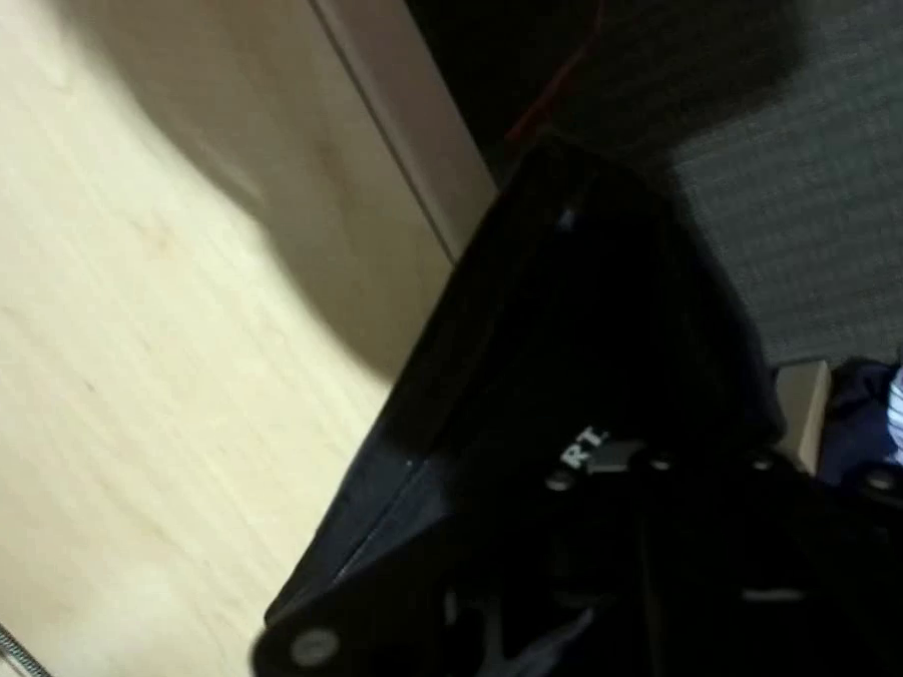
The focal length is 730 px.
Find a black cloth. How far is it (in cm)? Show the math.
Pixel: (859, 444)
Edge pixels: (825, 419), (887, 427)
Size in pixels = √((887 − 825)² + (427 − 419)²) = 63 px
True size ≈ 7.3 cm
Distance from the camera = focal length × true size / size in pixels = 730 × 7.3 / 63 = 84.6 cm
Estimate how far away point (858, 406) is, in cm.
90.4
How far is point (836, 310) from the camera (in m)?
0.941
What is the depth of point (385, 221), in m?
0.172
